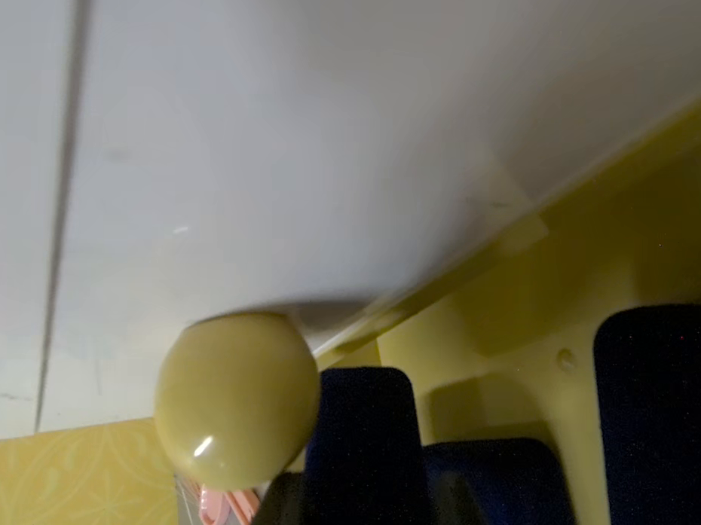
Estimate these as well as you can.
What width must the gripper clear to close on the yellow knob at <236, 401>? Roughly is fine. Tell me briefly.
The span of the yellow knob at <236, 401> from edge to edge is 3 centimetres.
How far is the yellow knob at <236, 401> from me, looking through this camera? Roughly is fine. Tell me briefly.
From the viewpoint of this photo, the yellow knob at <236, 401> is 8 centimetres away.
